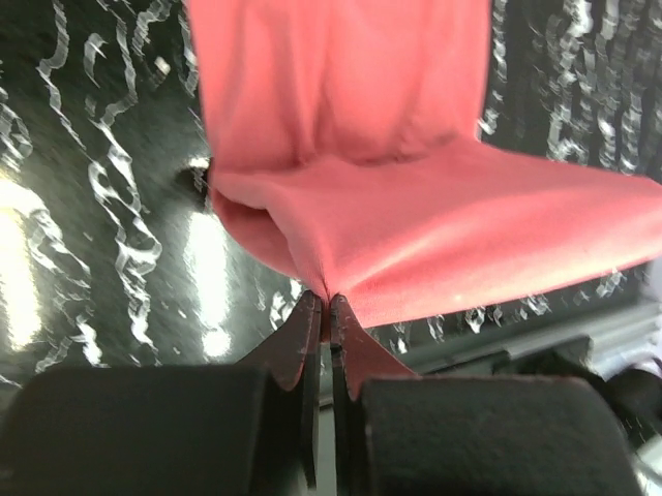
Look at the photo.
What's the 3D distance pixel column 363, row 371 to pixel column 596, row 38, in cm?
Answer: 54.5 cm
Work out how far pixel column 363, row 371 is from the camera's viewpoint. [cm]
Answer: 7.8 cm
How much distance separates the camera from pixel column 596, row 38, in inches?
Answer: 17.8 in
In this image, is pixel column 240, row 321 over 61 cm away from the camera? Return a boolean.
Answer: false
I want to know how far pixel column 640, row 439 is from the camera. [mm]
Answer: 405 mm
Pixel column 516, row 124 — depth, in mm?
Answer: 424 mm
